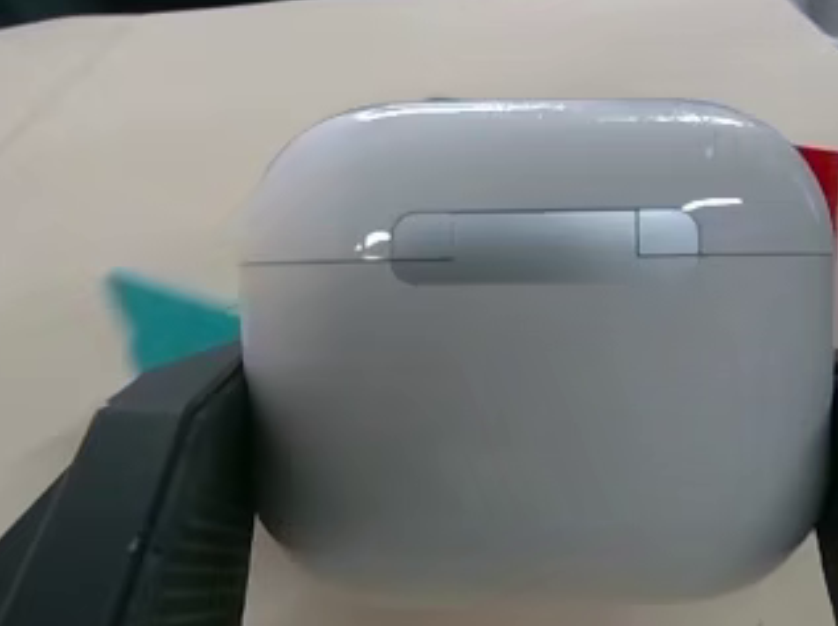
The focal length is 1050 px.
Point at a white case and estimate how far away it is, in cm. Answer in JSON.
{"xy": [540, 349], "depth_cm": 8.5}
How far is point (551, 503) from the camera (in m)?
0.086
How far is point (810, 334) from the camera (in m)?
0.085
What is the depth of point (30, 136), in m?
0.563
